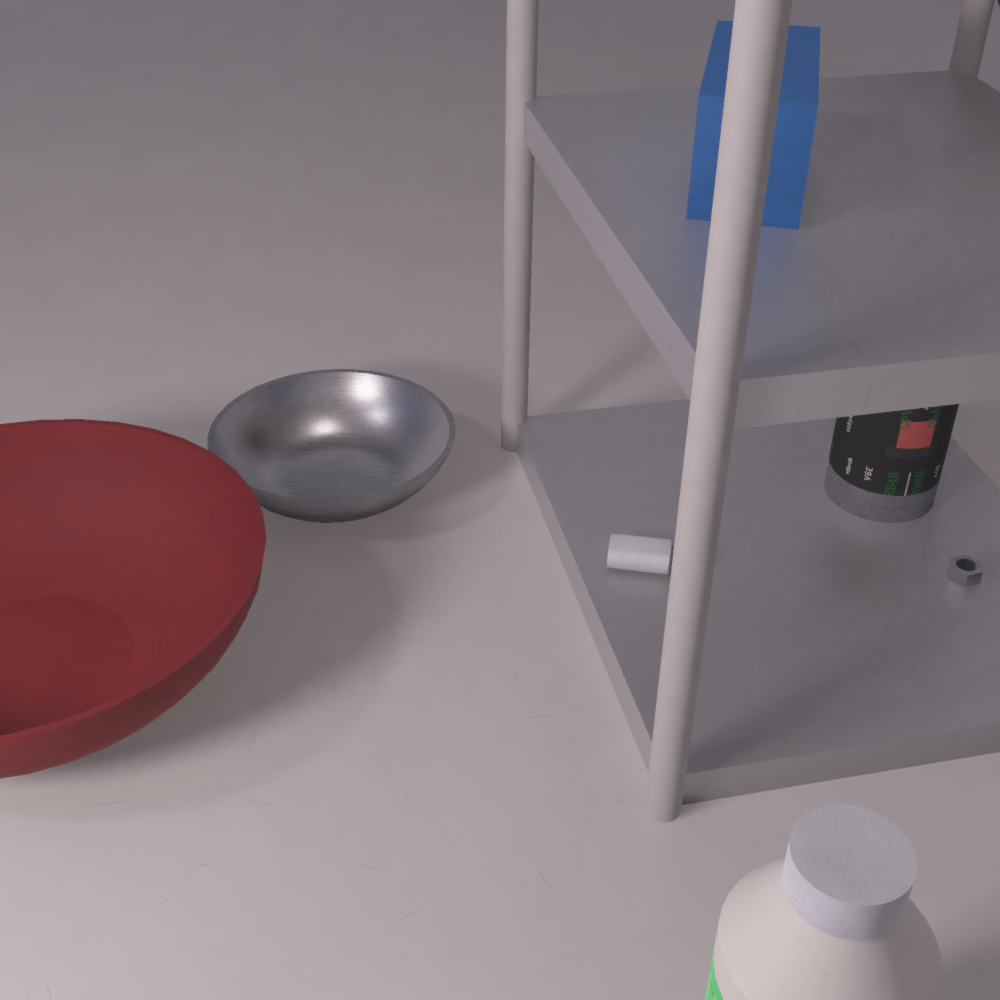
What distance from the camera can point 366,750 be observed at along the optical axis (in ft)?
1.623

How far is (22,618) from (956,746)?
1.241ft

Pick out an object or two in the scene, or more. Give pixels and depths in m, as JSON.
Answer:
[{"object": "bowl", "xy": [334, 442], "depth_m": 0.657}]

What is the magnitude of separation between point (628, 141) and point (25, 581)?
31.5cm

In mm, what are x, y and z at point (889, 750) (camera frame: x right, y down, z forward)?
(144, 93, 482)

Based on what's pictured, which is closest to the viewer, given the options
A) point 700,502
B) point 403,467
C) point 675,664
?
point 700,502

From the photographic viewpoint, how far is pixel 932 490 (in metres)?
0.586

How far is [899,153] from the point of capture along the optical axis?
0.512 meters

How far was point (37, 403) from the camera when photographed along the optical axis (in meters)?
0.693

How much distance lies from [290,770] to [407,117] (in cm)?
69.6

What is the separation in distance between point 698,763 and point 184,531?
242mm

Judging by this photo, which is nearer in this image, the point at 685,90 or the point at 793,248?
the point at 793,248

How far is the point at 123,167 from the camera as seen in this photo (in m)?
0.958

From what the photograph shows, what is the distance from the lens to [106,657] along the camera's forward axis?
1.734 feet

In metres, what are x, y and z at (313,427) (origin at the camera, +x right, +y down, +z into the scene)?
(-0.094, -0.037, 0.659)

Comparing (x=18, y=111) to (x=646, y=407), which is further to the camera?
(x=18, y=111)

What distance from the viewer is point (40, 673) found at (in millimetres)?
521

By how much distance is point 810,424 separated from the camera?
25.73 inches
